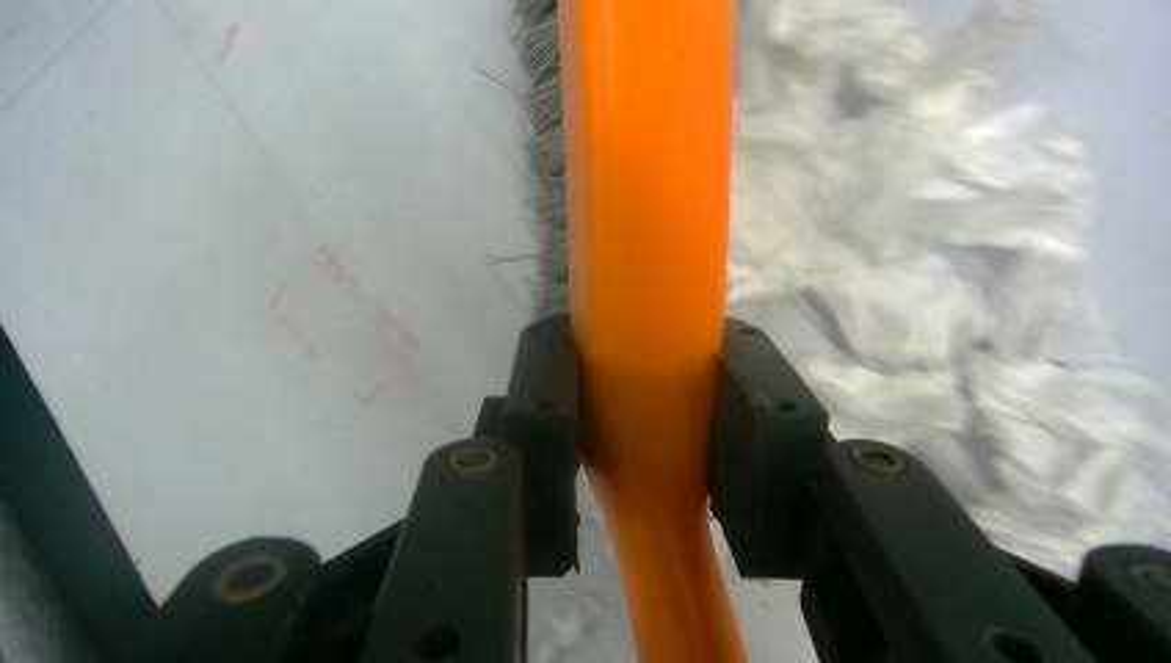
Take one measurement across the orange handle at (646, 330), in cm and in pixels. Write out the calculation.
True size ≈ 2.2 cm
Opposite edges: (576, 332), (720, 329)
Size in the image = √((720 − 576)² + (332 − 329)²) = 144 px
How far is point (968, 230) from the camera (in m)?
0.134
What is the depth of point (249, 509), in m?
0.174
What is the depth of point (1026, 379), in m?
0.132
